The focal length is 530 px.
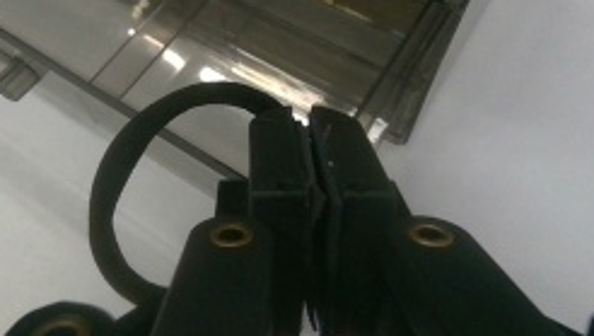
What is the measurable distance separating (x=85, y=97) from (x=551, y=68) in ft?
0.605

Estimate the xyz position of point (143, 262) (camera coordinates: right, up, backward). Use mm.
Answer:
(-53, -32, -180)

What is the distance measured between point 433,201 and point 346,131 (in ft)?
0.345

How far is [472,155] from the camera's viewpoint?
204 millimetres

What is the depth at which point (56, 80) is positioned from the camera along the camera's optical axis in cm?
14.7

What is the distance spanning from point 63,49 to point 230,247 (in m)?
0.184

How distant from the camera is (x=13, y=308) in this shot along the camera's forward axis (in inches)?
6.70

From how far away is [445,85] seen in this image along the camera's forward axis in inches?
8.58

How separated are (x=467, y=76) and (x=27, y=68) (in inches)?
6.57

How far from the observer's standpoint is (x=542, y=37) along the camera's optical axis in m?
0.231

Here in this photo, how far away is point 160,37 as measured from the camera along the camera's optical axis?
222 mm

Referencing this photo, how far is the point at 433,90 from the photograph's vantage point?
0.217m

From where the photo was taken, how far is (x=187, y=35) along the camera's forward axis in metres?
0.224

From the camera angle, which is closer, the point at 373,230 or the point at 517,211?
the point at 373,230

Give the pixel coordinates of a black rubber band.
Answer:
(131, 187)

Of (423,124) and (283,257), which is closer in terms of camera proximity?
(283,257)

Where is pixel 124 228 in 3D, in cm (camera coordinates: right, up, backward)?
(-6.2, -2.1, -18.5)

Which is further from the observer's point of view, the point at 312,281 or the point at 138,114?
the point at 138,114
